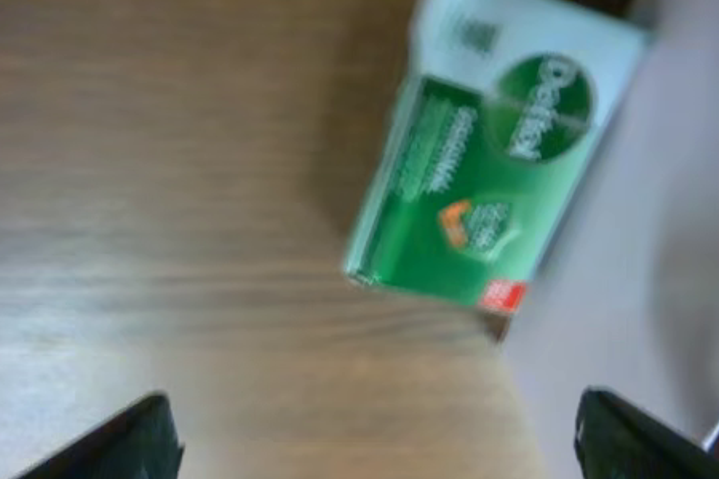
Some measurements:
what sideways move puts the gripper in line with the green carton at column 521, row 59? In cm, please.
That's 3.4 cm right.
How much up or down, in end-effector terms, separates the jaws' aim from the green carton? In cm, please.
I'd say 5.5 cm up.
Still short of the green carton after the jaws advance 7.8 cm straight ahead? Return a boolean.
False
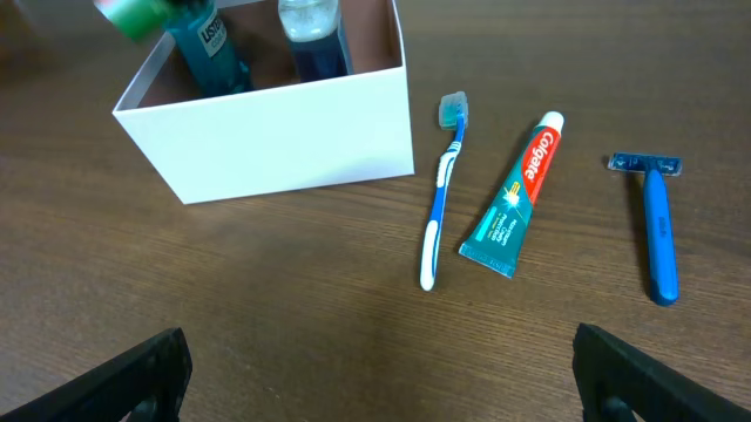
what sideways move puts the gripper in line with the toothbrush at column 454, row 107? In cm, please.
That's 6.9 cm right.
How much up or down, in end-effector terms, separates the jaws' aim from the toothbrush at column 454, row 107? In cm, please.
I'd say 1.6 cm up.
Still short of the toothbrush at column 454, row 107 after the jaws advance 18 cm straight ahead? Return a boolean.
True
